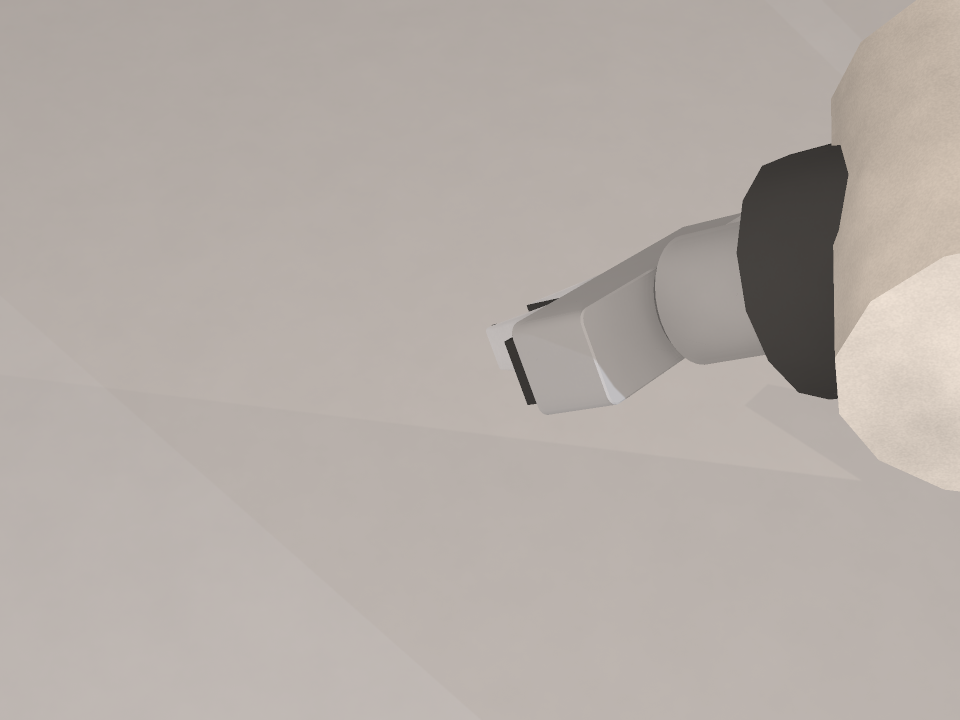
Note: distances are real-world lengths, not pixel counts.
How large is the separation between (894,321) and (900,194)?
0.120 feet

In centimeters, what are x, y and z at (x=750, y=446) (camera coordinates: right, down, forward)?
(27.8, 8.9, 156.5)

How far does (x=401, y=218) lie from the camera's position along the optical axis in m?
1.800

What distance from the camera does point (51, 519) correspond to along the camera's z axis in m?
1.509

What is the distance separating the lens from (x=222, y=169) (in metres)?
1.861

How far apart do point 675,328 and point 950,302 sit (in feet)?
0.423

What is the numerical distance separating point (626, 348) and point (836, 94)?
10.5 centimetres

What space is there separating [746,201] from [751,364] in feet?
3.898

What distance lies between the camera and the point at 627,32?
2043 mm

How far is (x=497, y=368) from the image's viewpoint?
5.379ft

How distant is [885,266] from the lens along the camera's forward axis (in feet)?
1.313

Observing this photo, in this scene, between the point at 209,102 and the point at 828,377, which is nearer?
the point at 828,377

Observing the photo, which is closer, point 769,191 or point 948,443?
point 948,443

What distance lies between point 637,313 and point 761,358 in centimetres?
116.6

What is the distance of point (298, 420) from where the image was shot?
159.2 cm

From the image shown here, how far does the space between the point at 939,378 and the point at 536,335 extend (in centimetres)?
13.8

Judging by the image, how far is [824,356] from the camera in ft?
1.510

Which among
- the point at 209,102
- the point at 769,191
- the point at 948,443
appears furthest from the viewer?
the point at 209,102

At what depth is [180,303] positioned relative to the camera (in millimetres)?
1708

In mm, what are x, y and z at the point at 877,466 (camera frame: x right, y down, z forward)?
(404, 108, 1547)

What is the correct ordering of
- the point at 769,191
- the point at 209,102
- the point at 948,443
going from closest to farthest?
1. the point at 948,443
2. the point at 769,191
3. the point at 209,102

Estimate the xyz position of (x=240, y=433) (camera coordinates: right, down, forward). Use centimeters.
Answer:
(-24.9, 7.6, 158.1)
